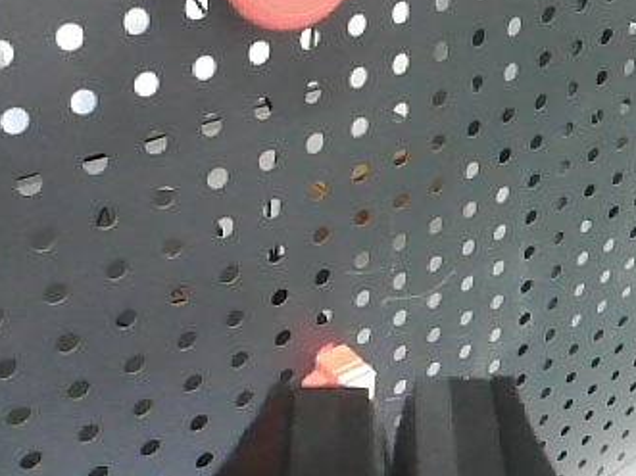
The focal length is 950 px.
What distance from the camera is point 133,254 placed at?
252mm

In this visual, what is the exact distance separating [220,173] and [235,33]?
0.127 ft

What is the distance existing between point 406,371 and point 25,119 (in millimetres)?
171

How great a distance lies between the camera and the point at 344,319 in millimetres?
308

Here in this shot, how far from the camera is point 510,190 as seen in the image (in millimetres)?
332

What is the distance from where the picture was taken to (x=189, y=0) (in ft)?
0.755

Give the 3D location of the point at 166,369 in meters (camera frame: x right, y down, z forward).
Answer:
(-0.043, 0.037, 0.275)

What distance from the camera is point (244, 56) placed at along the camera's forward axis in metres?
0.245

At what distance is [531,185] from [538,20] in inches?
2.51

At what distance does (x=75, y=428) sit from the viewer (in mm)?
267

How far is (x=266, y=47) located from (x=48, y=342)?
9.4 centimetres

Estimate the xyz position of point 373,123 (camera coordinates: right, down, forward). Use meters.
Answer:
(0.017, -0.034, 0.281)

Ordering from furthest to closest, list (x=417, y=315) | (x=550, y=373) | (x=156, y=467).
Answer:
(x=550, y=373)
(x=417, y=315)
(x=156, y=467)

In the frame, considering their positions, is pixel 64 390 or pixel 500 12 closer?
pixel 64 390

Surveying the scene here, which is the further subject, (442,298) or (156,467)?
(442,298)

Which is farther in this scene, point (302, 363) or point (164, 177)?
point (302, 363)

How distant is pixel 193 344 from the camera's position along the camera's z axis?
0.277m

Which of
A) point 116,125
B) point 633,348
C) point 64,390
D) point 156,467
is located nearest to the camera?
point 116,125

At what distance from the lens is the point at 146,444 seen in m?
0.288

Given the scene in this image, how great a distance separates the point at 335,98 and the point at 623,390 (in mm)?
257

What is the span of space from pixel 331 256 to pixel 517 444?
0.201 metres

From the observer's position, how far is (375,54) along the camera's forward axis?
271 mm

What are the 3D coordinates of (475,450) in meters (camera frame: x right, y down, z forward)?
(0.015, 0.021, 0.092)
